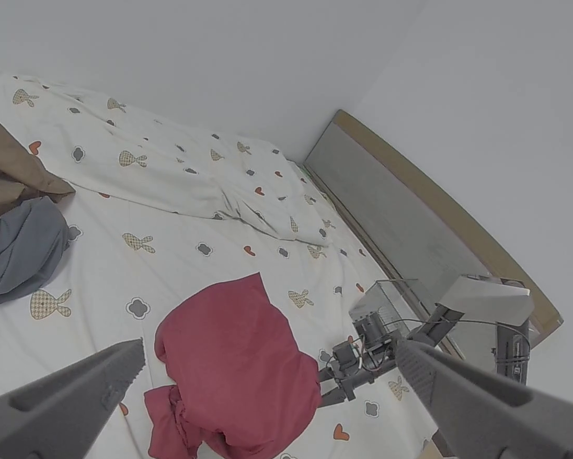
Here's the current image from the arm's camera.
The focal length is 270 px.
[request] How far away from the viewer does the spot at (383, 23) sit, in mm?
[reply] 1208mm
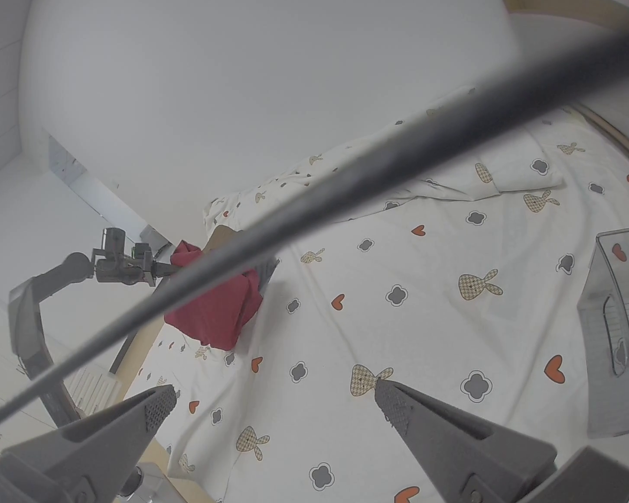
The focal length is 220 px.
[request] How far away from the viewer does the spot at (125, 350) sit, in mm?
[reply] 2122mm
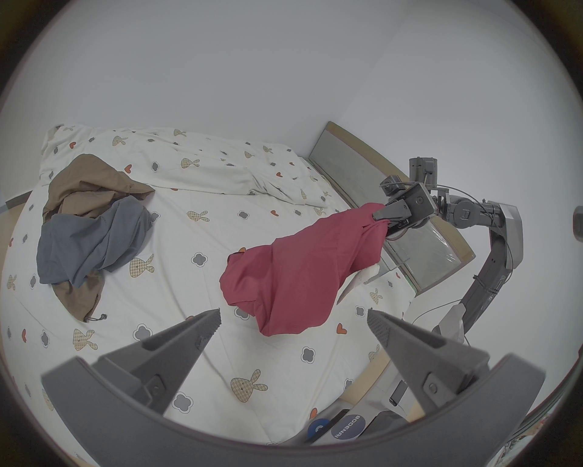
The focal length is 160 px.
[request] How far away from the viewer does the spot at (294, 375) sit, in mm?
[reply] 318mm
